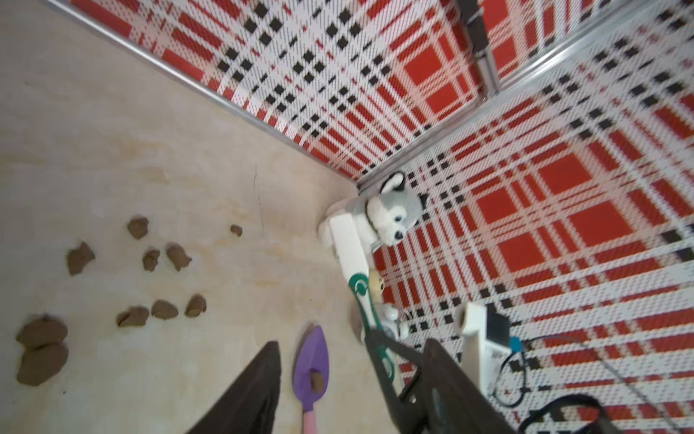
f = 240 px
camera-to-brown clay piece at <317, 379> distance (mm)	386
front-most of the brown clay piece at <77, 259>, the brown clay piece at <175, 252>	brown clay piece at <77, 259>
